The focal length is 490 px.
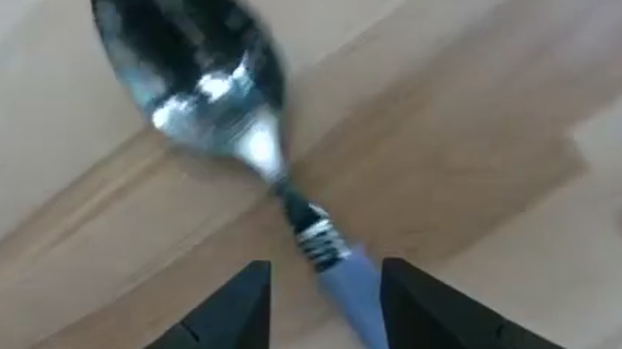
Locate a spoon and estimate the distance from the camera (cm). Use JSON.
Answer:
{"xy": [192, 51], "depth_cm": 11.1}

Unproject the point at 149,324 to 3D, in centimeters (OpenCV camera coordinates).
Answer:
(-4.6, 4.3, 13.5)

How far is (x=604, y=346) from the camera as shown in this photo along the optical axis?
12.6 centimetres

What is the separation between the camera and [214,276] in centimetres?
13.1

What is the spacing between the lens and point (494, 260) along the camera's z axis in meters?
0.125

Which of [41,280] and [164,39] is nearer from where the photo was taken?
[164,39]

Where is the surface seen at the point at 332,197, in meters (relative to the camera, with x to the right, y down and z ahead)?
(0.005, 0.006, 0.126)

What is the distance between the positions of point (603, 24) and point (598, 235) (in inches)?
1.96

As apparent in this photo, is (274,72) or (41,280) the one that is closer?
(274,72)

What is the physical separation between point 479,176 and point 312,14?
57 millimetres

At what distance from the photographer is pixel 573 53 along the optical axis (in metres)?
0.116

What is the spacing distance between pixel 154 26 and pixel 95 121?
0.034 m

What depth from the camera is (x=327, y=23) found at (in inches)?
4.70

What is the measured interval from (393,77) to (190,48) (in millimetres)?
48

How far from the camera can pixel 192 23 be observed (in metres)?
0.110

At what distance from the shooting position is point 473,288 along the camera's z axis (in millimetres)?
126

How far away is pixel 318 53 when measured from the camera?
0.121 meters
